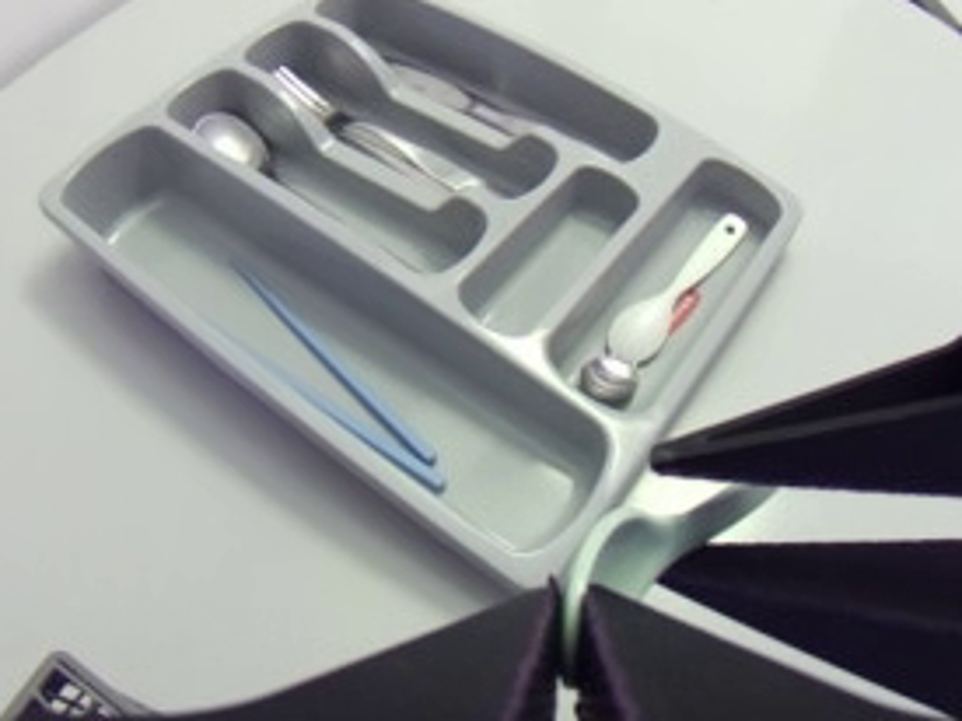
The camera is thirty-five centimetres above the table.
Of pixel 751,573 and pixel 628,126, pixel 628,126 is lower.
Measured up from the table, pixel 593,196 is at three centimetres.
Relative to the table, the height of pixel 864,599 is twenty-three centimetres.
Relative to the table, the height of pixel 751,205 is two centimetres.
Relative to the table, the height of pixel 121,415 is zero centimetres.
